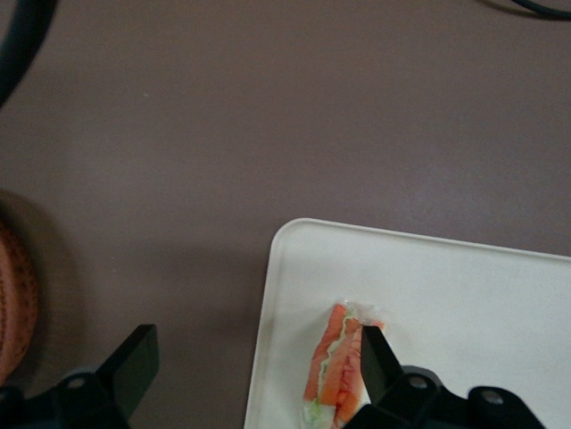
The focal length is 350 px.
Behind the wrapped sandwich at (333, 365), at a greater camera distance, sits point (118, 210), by 107mm.
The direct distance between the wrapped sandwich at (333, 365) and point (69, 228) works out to 325mm.
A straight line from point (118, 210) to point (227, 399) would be 235mm long.
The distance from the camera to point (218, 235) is 364mm.
